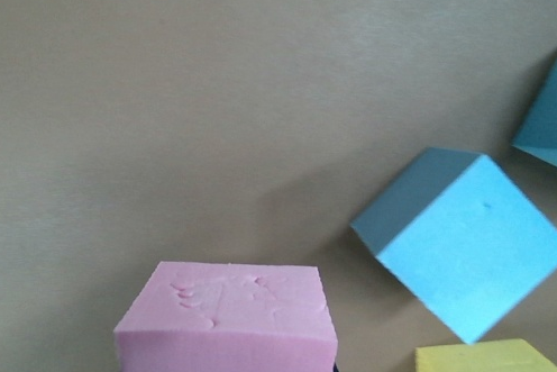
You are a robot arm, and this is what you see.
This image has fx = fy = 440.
Which object has less sideways clearance from the picture's left border, the light blue block at (456, 232) or the pink block at (227, 346)?
=> the pink block
Would a robot be mistaken if it reported that the light blue block at (456, 232) appears right of the pink block at (227, 346) in the camera image?
=> no
A helper must lay a rope straight from the camera to one object. Which requires the longest rope, the pink block at (227, 346) or the light blue block at (456, 232)?
=> the light blue block
If the image is revealed gradually from the bottom up, which of the light blue block at (456, 232) or the pink block at (227, 346) appears last?
=> the light blue block
